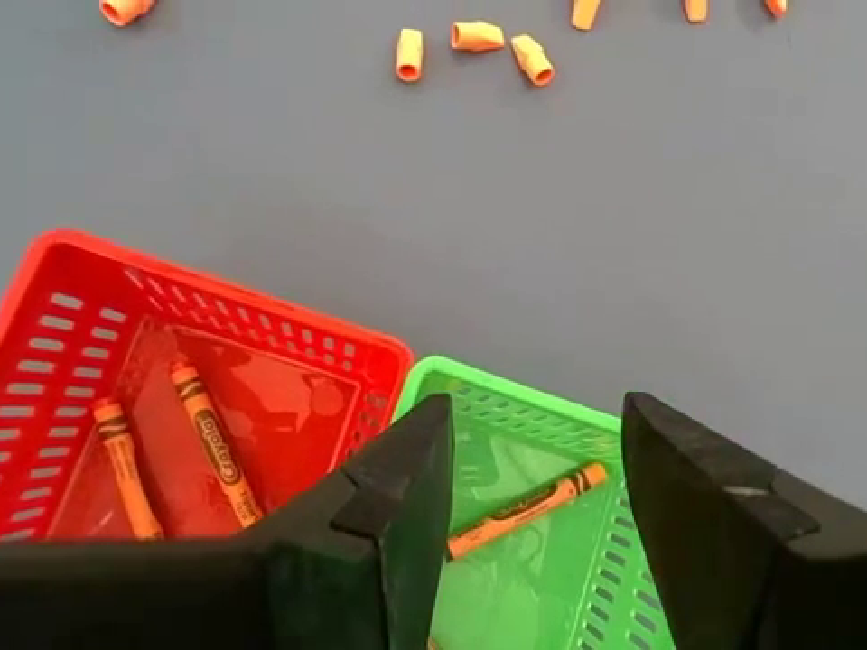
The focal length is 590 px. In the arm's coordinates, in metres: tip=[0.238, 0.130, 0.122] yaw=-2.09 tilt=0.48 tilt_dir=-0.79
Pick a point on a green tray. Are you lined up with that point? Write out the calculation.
Green tray: at (510, 452)
Spot straight below the gripper: (484, 403)
Gap right in the image ≈ 0.017 m
Gap up in the image ≈ -0.021 m
Image right, in the arm's axes = (cos(yaw), sin(yaw)) = (cos(-2.09), sin(-2.09)) = (-0.496, -0.868)
Image up, in the arm's axes = (-sin(yaw), cos(yaw)) = (0.868, -0.496)
Move = gap right · image right + gap up · image up = 0.017 · (-0.496, -0.868) + (-0.021) · (0.868, -0.496) = (-0.027, -0.004) m
New position = tip + move = (0.238, 0.130) + (-0.027, -0.004) = (0.211, 0.126) m
Distance to move = √((-0.027)² + (-0.004)²) = 0.027 m
Lined up (within 0.02 m)? 0.027 ≥ 0.02, so no
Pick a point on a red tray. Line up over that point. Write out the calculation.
Red tray: at (282, 401)
Spot straight below the gripper: (484, 403)
Gap right in the image ≈ -0.072 m
Gap up in the image ≈ -0.001 m
Image right, in the arm's axes = (cos(yaw), sin(yaw)) = (cos(-2.09), sin(-2.09)) = (-0.496, -0.868)
Image up, in the arm's axes = (-sin(yaw), cos(yaw)) = (0.868, -0.496)
Move = gap right · image right + gap up · image up = -0.072 · (-0.496, -0.868) + (-0.001) · (0.868, -0.496) = (0.035, 0.063) m
New position = tip + move = (0.238, 0.130) + (0.035, 0.063) = (0.273, 0.193) m
Distance to move = √(0.035² + 0.063²) = 0.072 m
Lined up to begin with (within 0.02 m)? 0.072 ≥ 0.02, so no
